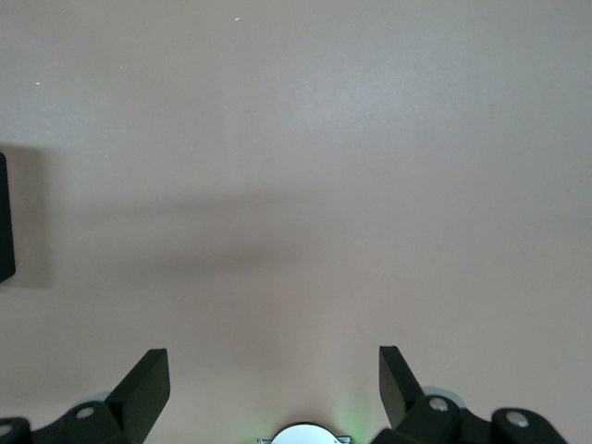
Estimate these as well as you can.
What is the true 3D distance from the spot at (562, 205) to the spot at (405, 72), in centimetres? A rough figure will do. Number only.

35

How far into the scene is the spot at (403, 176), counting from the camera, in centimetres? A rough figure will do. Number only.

60

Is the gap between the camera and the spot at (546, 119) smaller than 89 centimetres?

Yes.

